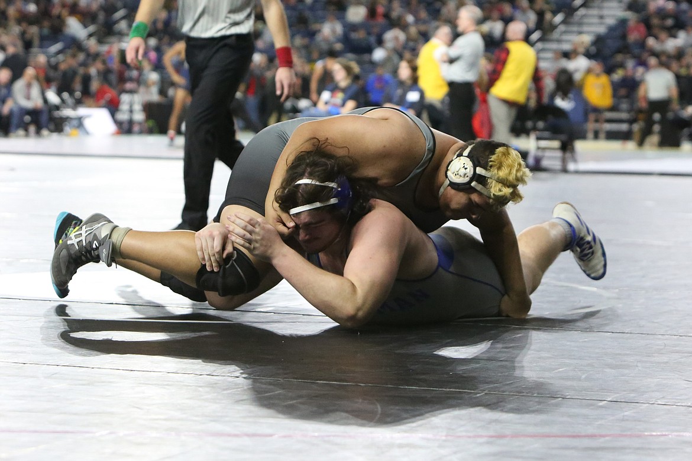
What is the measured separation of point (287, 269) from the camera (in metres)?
5.19

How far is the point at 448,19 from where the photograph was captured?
3966 centimetres

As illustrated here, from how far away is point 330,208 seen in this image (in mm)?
5277

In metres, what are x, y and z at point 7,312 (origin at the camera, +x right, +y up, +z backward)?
(-0.99, -0.24, -5.98)

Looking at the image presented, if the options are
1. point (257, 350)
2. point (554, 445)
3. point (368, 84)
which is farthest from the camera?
point (368, 84)

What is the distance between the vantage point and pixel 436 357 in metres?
5.21

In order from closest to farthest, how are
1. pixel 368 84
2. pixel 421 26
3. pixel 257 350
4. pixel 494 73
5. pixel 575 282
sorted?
1. pixel 257 350
2. pixel 575 282
3. pixel 494 73
4. pixel 368 84
5. pixel 421 26

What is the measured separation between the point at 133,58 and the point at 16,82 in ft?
77.9

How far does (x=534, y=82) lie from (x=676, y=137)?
9776mm

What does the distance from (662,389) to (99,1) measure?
4285 centimetres

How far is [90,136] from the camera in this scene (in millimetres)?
34125

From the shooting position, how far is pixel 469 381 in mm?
4715

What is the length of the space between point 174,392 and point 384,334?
1.51m

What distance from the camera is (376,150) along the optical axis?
220 inches

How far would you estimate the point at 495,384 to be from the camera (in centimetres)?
468

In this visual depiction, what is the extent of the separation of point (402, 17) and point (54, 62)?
23.8ft

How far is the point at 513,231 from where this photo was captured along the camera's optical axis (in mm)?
6301

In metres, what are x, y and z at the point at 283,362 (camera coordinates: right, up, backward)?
(-0.15, -0.32, -5.00)

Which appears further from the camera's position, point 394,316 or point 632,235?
point 632,235

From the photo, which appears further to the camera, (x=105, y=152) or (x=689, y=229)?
(x=105, y=152)

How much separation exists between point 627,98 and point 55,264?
30.0 meters

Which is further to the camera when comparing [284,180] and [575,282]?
[575,282]

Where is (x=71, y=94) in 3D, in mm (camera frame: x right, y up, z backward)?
(-5062, 2501, -37687)
